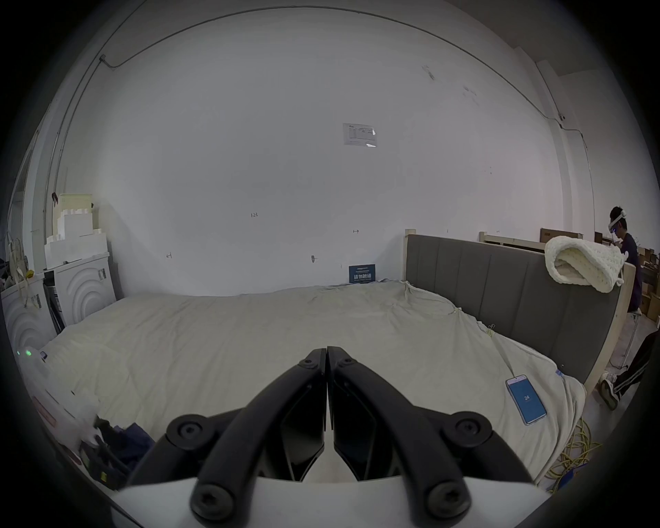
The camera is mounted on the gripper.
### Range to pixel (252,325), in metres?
0.713 metres

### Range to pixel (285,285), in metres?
1.177 metres

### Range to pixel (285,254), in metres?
1.144 metres

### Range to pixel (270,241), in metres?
1.114 metres

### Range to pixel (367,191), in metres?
1.155 metres

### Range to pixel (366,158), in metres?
1.111 metres

